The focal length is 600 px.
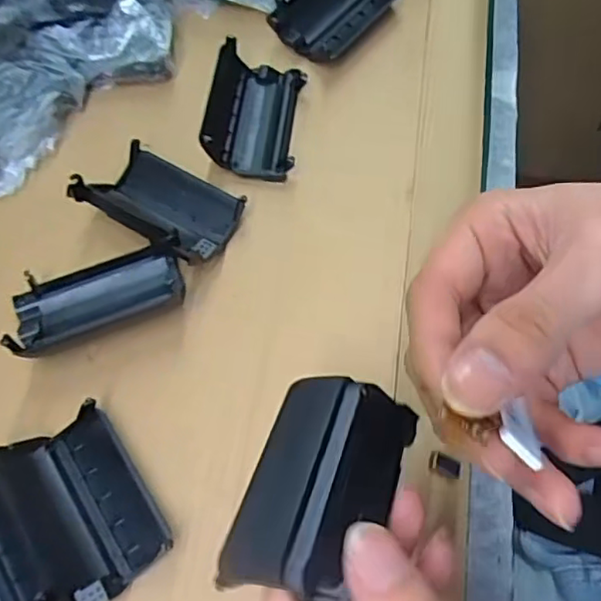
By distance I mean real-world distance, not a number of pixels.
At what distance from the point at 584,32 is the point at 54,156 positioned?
33.2cm

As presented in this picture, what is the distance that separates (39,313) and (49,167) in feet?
0.281

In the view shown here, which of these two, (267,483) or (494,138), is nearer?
(267,483)

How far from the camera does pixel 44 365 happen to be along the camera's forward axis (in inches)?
11.29

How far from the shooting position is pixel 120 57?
334mm

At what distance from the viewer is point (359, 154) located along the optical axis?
32.8 centimetres

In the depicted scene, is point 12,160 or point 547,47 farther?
point 547,47

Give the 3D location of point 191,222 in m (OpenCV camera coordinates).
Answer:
(-0.053, -0.040, 0.312)

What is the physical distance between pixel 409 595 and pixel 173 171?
23.2 cm

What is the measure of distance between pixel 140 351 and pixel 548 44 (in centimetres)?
32.4

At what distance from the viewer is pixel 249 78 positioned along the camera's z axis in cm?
34.1

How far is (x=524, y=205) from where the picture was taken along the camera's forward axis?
7.58 inches

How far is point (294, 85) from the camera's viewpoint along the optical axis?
337mm

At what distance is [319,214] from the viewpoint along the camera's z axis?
31.5 centimetres

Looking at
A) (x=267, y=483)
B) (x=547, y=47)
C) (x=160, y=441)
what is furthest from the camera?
(x=547, y=47)

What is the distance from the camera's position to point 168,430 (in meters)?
0.278

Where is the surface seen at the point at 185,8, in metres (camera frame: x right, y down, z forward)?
(-0.066, -0.173, 0.363)

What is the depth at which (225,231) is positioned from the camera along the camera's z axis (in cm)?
31.0

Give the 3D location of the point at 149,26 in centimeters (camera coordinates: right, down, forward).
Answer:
(-7.8, -14.5, 32.8)

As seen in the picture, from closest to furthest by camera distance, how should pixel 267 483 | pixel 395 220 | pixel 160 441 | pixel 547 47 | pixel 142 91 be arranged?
pixel 267 483 < pixel 160 441 < pixel 395 220 < pixel 142 91 < pixel 547 47

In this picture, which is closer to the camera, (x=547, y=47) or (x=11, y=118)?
(x=11, y=118)

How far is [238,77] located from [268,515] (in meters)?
0.245

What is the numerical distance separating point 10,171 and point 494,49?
27.9 centimetres
